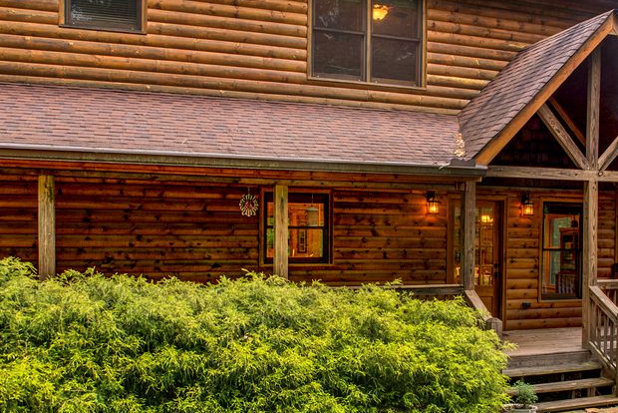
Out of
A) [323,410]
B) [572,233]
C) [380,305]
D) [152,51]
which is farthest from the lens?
[572,233]

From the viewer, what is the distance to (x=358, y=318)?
22.0 feet

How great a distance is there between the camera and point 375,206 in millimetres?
10383

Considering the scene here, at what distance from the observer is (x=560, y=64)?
26.9 ft

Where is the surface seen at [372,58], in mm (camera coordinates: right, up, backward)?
(1095, 2529, -10574)

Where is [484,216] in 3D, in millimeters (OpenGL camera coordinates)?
(3103, -188, -10779)

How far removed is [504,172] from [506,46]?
391 centimetres

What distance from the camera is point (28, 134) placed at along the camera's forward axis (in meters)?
7.27

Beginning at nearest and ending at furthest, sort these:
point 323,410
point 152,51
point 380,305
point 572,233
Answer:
1. point 323,410
2. point 380,305
3. point 152,51
4. point 572,233

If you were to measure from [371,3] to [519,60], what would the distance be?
2716 millimetres

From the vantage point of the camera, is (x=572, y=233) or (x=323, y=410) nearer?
(x=323, y=410)

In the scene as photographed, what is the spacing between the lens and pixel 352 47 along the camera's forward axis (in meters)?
10.5

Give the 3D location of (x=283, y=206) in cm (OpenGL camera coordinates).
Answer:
(-33, -1, -812)

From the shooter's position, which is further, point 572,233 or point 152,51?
point 572,233

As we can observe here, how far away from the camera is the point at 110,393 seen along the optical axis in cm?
574

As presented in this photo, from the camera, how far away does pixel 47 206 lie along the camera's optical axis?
7.36m

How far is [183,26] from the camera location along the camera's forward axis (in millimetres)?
9634

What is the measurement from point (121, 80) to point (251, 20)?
2282 millimetres

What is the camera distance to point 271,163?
760 centimetres

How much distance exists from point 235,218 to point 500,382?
4.92 metres

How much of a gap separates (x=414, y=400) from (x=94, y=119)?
5.27 m

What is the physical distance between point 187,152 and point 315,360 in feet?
9.57

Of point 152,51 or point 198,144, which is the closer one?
point 198,144
